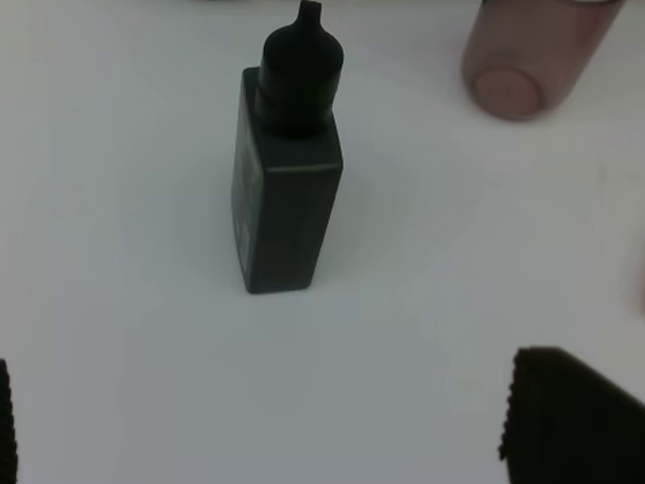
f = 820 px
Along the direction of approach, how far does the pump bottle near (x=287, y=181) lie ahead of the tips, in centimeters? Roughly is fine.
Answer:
Approx. 20cm.
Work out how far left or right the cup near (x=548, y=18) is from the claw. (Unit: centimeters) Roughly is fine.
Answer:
Right 16cm.
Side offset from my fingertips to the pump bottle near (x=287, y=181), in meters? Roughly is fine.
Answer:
Right 0.02m.
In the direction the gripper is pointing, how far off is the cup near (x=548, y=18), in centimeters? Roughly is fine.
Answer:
Approx. 32cm.
